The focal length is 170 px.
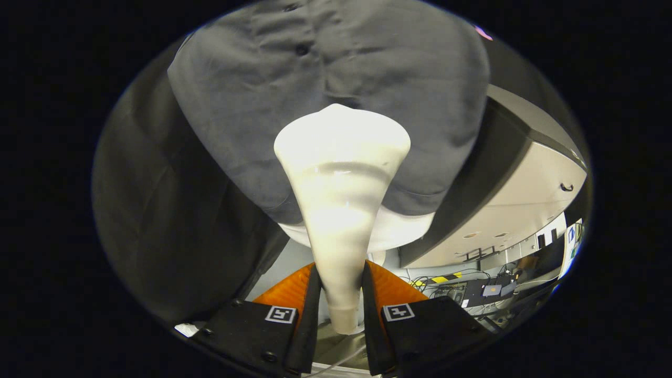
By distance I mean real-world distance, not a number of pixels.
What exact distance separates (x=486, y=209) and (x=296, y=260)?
1350 mm

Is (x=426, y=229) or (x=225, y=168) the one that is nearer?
(x=225, y=168)

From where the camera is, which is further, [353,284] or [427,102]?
[427,102]

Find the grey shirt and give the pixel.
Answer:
(336, 68)

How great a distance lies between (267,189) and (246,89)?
0.642ft

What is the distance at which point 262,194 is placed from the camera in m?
0.297

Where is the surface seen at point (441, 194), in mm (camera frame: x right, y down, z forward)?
(172, -3, 259)

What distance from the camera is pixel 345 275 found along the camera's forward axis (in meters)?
0.116

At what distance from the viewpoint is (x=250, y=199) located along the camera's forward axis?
310mm

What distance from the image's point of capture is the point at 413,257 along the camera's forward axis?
64.0 centimetres

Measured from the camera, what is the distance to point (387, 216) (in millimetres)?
319

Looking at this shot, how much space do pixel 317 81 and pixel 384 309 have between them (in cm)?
22.8

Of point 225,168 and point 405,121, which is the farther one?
point 225,168

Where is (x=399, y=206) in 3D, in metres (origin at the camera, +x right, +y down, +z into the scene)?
(0.103, 0.020, 0.289)

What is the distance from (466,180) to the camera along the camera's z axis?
24.2 cm

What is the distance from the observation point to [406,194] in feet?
0.862

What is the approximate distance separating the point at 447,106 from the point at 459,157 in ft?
0.285

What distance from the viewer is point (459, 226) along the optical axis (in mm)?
296
